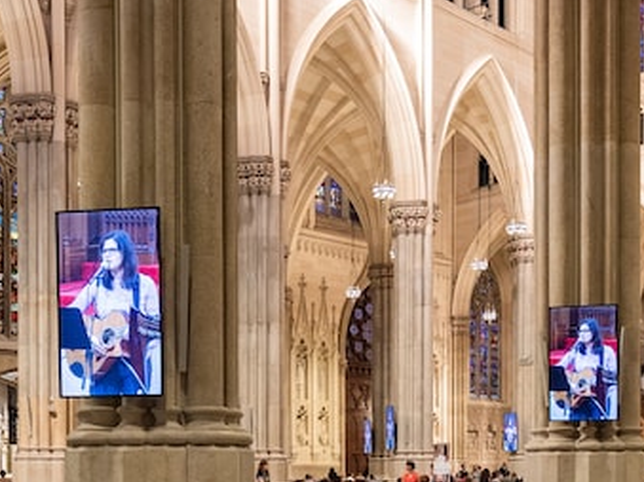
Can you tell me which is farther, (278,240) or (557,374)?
(278,240)

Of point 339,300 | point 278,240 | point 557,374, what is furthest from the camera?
point 339,300

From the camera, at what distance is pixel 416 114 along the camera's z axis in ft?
94.3

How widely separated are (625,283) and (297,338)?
2653 centimetres

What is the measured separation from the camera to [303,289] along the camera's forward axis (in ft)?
128

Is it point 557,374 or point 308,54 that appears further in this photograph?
point 308,54

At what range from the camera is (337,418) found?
40.0 meters

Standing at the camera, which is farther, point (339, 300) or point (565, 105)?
point (339, 300)

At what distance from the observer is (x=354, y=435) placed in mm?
41072

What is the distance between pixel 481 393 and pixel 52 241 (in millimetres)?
25528

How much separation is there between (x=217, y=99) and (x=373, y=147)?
28.9 m

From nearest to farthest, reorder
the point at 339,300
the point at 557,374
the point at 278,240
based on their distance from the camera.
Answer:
the point at 557,374
the point at 278,240
the point at 339,300

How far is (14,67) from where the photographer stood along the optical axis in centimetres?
2166

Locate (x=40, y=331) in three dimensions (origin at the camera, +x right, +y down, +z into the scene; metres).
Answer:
(-4.88, 1.56, 20.32)

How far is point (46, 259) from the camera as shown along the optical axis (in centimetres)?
2042

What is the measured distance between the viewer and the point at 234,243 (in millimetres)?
8512

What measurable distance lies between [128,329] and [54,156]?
1439 cm

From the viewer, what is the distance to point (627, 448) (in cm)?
1220

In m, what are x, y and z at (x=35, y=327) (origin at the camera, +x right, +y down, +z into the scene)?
(-4.99, 1.50, 20.36)

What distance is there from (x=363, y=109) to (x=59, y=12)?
12798mm

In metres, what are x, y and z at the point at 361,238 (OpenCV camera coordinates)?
(1.39, -0.11, 41.62)

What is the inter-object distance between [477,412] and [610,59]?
3071 centimetres

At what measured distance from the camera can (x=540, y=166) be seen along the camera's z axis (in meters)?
12.8
